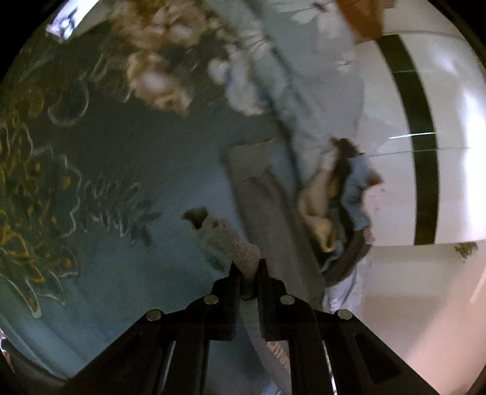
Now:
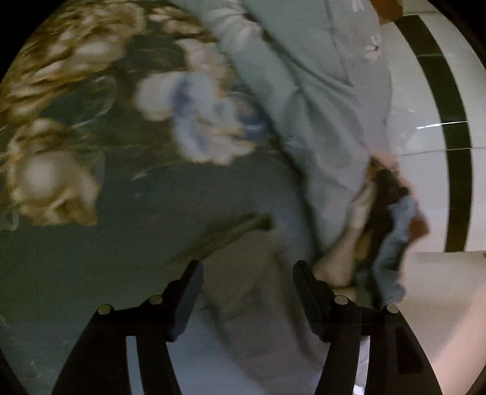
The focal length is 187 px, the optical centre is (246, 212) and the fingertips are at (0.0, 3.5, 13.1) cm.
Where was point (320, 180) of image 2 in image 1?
[301, 134]
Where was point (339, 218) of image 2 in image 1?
[313, 161]
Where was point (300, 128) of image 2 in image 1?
[289, 105]
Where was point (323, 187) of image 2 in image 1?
[303, 139]
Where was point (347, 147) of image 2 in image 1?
[318, 118]
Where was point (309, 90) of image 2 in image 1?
[297, 84]
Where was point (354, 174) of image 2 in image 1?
[323, 134]
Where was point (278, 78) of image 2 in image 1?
[279, 76]
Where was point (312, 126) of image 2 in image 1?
[296, 104]
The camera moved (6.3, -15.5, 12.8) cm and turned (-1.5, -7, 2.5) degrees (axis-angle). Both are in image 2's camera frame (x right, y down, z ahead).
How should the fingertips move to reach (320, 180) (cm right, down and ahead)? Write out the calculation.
Match in image 1: (301, 134)
Lens distortion: too large to triangulate
Depth by eye: about 25.8 cm
Right of the camera: about 11.0 cm
Down from the camera: about -4.9 cm
Offset = (right, down, depth) - fingertips = (11.0, -4.9, 25.8) - (0.0, 3.5, 13.1) = (11.0, -8.4, 12.7) cm
Would the fingertips close on that exact spot? no
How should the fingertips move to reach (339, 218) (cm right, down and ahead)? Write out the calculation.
Match in image 1: (313, 161)
Lens distortion: too large to triangulate
Depth by eye: about 28.2 cm
Right of the camera: about 15.3 cm
Down from the camera: about 0.9 cm
Offset = (right, down, depth) - fingertips = (15.3, 0.9, 28.2) - (0.0, 3.5, 13.1) = (15.3, -2.6, 15.1) cm
Would the fingertips close on that exact spot? no
